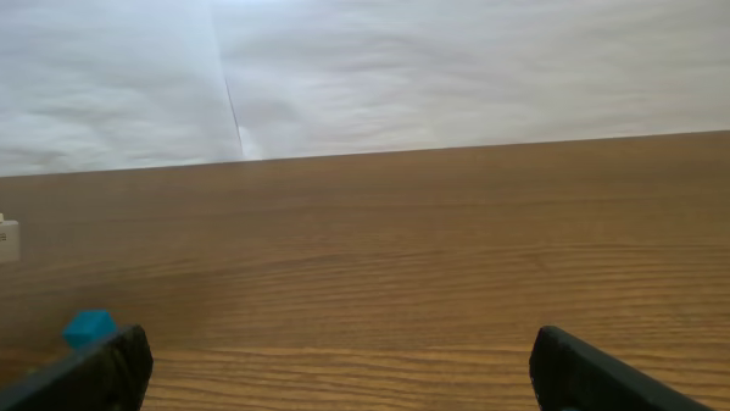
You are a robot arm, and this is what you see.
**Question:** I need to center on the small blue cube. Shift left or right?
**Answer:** Left

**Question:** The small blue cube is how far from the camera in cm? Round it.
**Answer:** 33 cm

